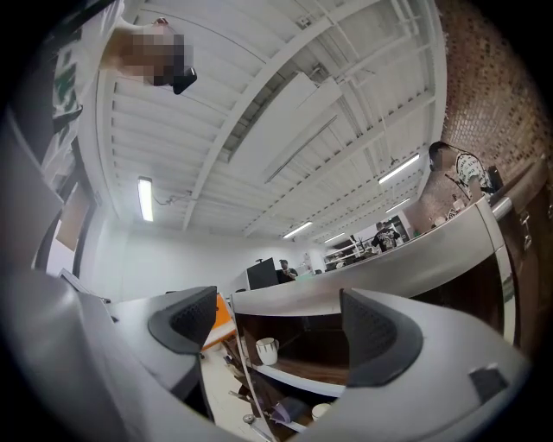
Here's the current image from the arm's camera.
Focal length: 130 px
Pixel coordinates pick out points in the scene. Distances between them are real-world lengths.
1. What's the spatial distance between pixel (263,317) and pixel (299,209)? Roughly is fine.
The 3D distance between pixel (263,317) and pixel (299,209) comes to 3.6 m.
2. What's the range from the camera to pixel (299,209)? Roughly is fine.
From where the picture was taken, pixel (299,209) is about 3.9 m away.
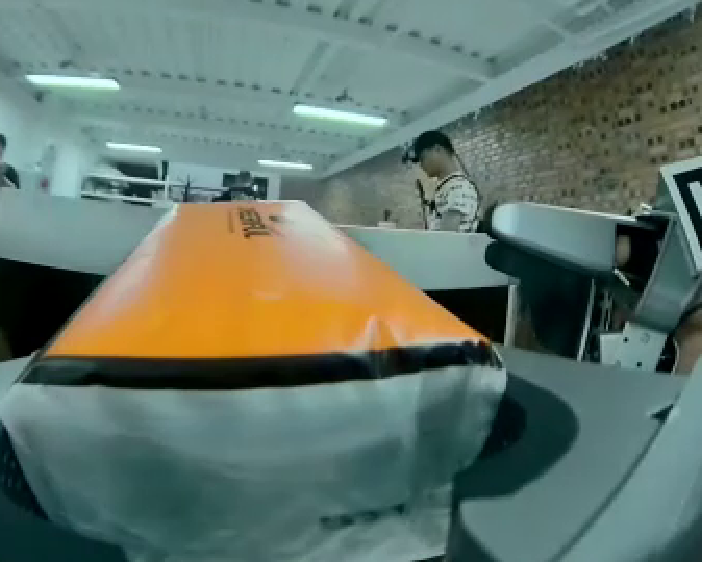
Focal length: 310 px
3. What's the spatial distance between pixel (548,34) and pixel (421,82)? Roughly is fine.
The 3D distance between pixel (548,34) and pixel (421,82) comes to 1.6 m.
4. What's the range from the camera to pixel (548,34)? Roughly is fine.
From where the picture was taken, pixel (548,34) is about 2.2 m away.
